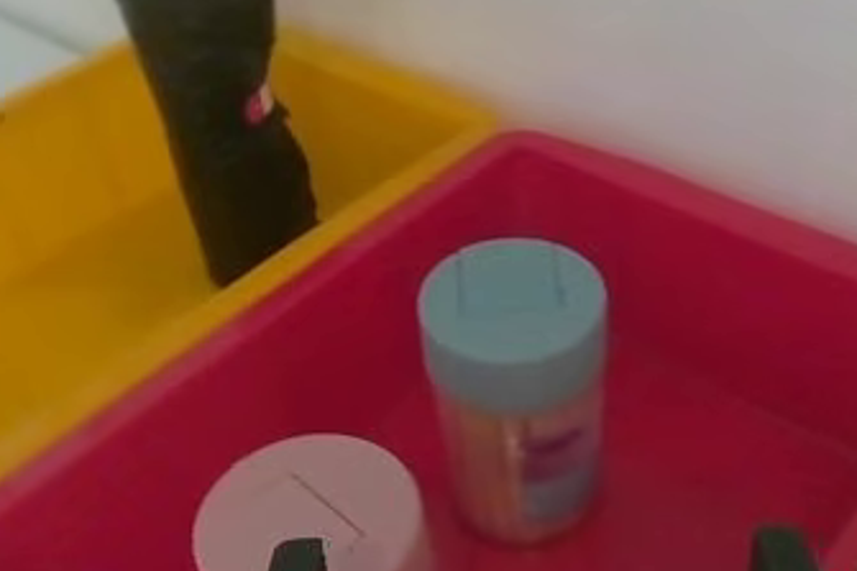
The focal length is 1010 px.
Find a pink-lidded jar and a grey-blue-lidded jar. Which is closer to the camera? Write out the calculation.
Pink-lidded jar: pixel (333, 490), depth ≈ 22.0 cm
Grey-blue-lidded jar: pixel (510, 311), depth ≈ 25.9 cm
Depths: 22.0 < 25.9
Closer: pink-lidded jar
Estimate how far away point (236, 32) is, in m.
0.323
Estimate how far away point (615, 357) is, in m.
0.352
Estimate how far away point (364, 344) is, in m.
0.319
